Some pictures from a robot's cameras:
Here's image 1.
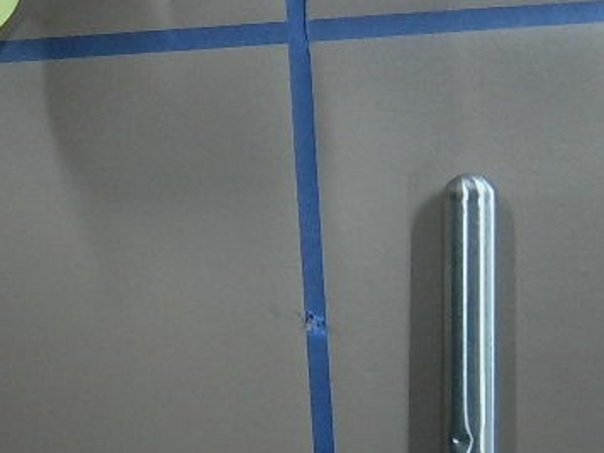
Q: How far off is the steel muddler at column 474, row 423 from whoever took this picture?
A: 36.1 cm.
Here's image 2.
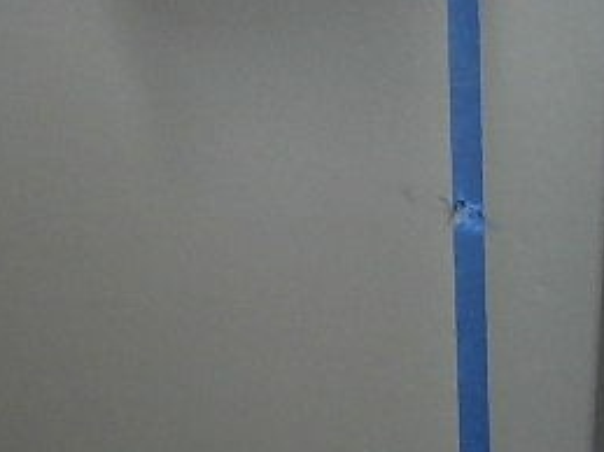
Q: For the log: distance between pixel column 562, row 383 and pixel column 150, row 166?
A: 15.1 cm.
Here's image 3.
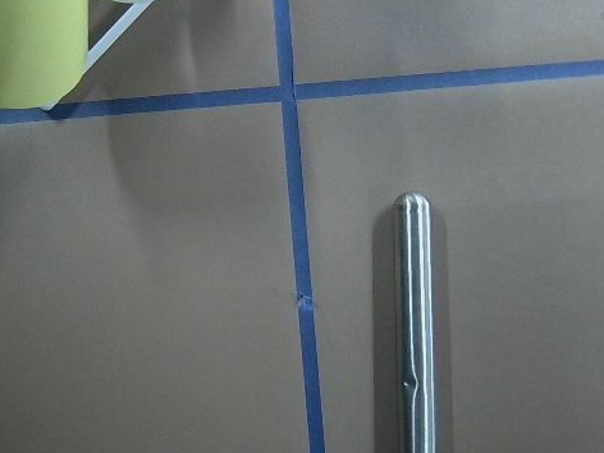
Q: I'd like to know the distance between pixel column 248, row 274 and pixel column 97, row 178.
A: 11.4 cm.
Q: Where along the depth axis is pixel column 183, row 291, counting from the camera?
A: 38.0 cm.
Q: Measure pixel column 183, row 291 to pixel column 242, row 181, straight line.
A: 8.1 cm.
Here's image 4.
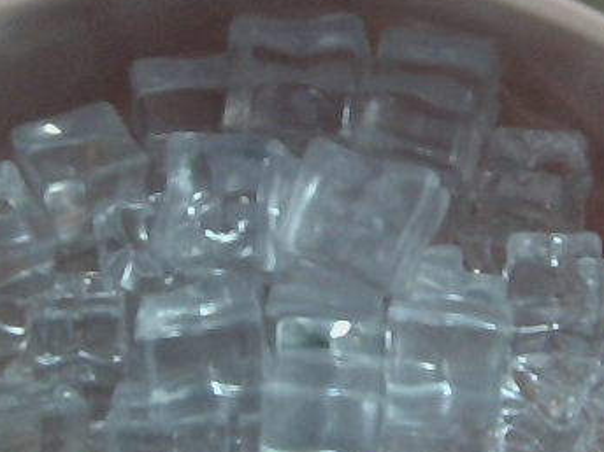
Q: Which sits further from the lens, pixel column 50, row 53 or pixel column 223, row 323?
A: Pixel column 223, row 323.
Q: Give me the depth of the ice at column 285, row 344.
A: 15.6 cm.
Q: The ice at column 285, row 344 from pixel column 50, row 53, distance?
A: 6.8 cm.
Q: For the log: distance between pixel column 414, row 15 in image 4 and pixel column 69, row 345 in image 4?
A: 9.9 cm.
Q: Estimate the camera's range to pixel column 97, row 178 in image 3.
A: 37.7 cm.
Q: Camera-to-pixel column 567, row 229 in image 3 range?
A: 39.1 cm.
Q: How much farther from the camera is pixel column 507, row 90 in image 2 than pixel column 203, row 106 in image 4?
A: 18.9 cm.
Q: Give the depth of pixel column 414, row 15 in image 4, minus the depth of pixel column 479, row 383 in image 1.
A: -23.9 cm.
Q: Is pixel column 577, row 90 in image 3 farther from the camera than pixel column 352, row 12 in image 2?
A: Yes.
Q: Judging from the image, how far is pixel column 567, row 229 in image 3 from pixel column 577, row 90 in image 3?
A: 9.0 cm.
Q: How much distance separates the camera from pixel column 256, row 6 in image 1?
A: 36.0 cm.
